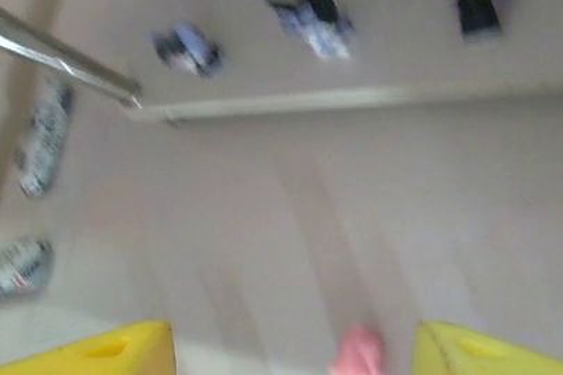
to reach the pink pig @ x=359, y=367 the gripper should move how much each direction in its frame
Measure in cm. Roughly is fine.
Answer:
Relative to the jaws and in their own frame, the pink pig @ x=359, y=367 is 5cm right, 22cm down and 19cm forward.
